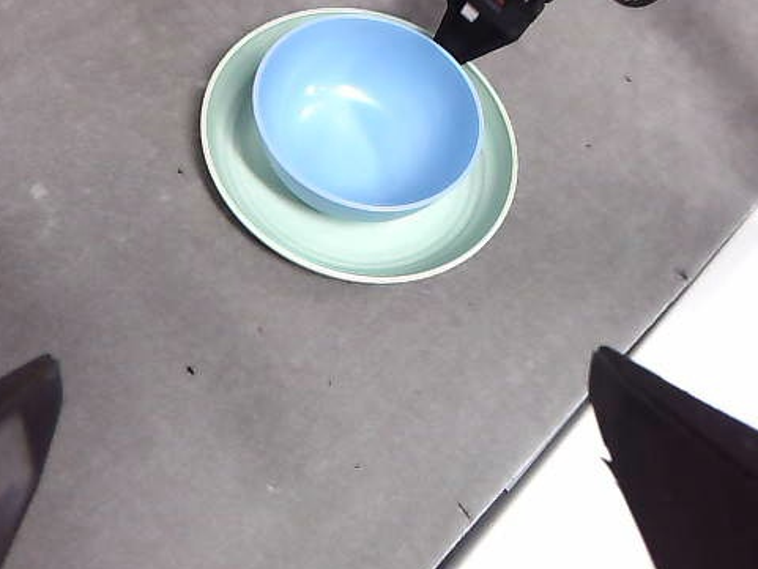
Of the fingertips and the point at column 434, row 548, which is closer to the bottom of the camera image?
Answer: the point at column 434, row 548
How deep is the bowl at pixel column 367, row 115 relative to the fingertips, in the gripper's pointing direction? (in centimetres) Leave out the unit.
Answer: 35.9
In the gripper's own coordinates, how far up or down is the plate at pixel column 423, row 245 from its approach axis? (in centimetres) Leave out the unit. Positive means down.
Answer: 10.7
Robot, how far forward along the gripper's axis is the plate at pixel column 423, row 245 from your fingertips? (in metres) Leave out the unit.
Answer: 0.293
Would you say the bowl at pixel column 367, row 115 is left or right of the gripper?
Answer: right
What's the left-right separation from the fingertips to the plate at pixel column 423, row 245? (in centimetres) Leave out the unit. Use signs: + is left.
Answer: -5.6
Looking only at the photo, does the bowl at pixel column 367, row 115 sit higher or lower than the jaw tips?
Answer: higher
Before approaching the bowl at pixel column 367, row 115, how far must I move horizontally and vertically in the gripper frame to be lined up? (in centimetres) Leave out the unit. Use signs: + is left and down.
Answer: [-2.5, 4.3]
